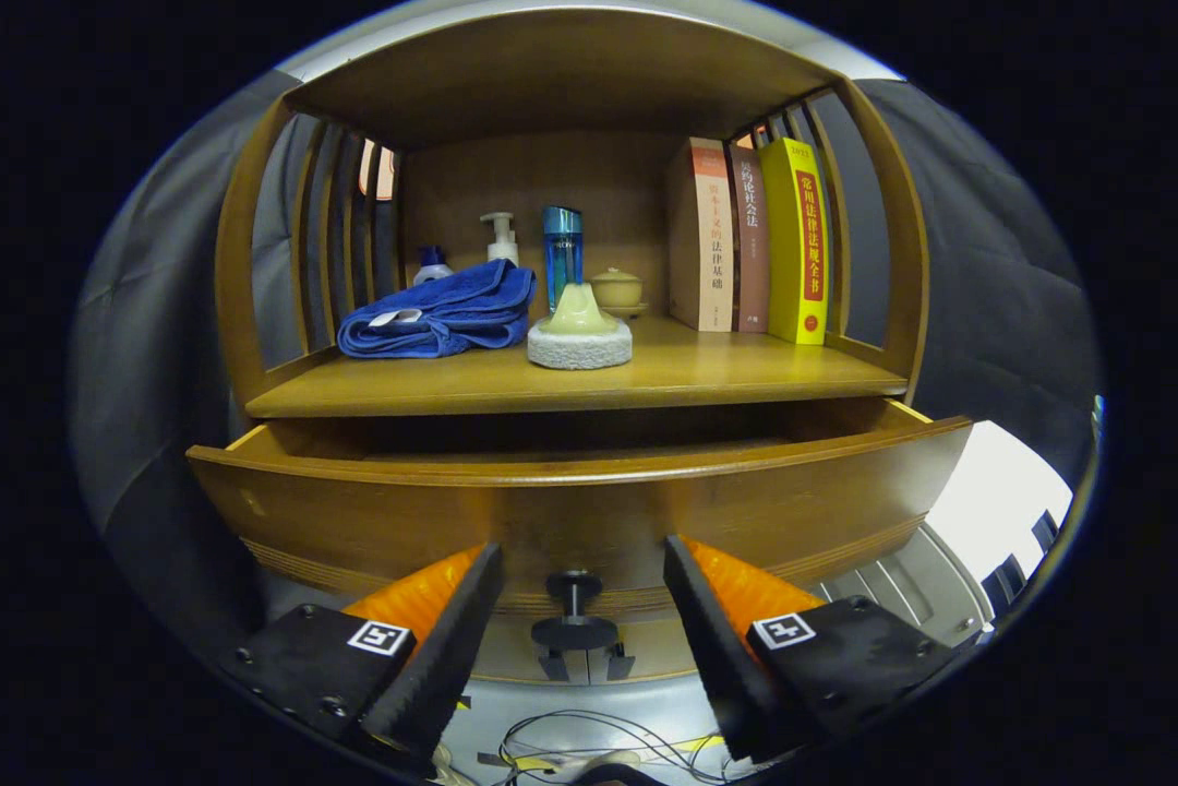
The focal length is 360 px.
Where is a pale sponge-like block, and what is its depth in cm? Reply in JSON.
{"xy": [560, 350], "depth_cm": 24.0}
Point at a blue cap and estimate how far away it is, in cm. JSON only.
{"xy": [560, 216], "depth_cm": 41.5}
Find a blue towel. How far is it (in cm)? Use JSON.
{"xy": [472, 304], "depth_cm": 30.7}
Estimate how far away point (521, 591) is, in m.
0.152
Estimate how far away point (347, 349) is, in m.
0.311
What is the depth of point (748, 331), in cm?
38.2
